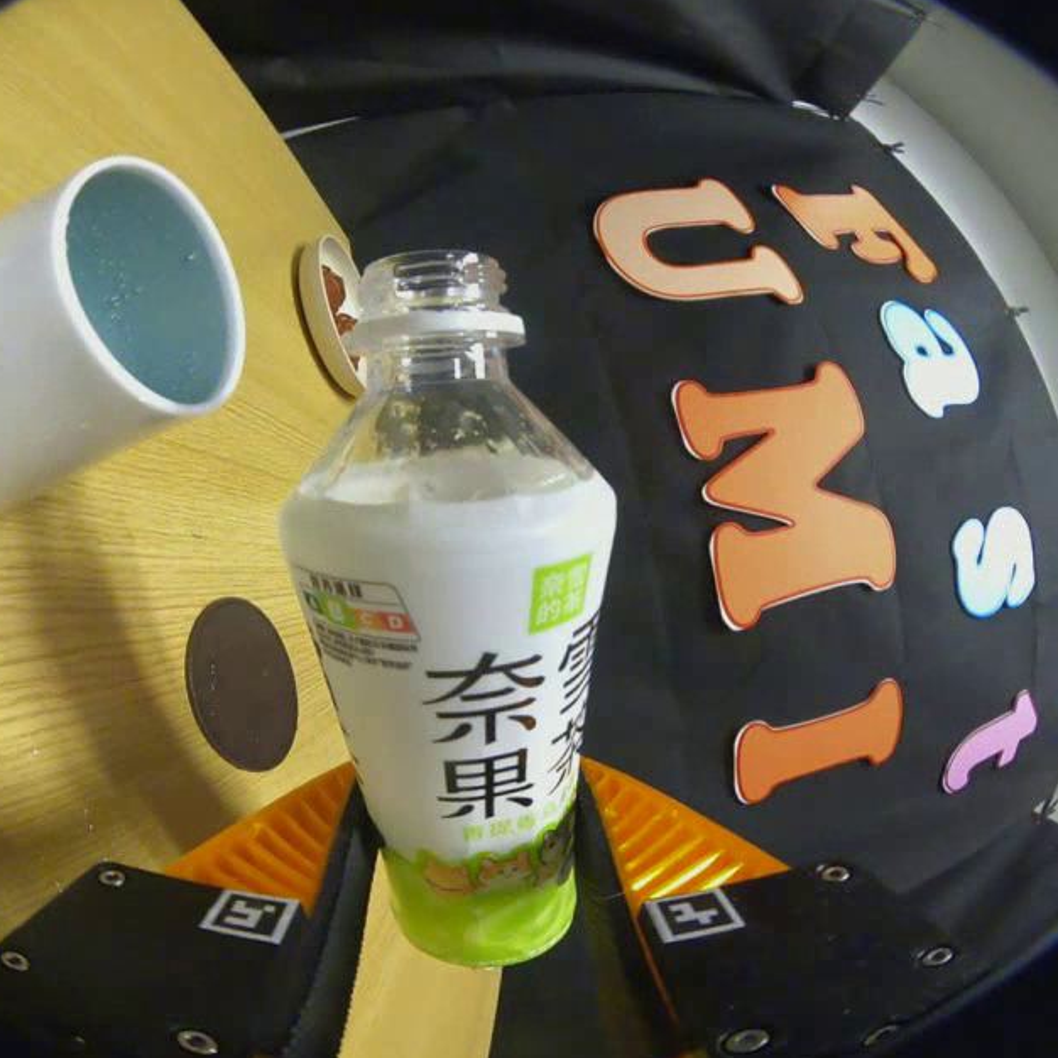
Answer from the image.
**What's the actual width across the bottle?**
That'd be about 4.9 centimeters.

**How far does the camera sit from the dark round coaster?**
The dark round coaster sits about 25.5 centimeters away.

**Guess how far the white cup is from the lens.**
Around 6.0 centimeters.

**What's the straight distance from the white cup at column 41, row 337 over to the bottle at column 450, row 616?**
My estimate is 8.1 centimeters.

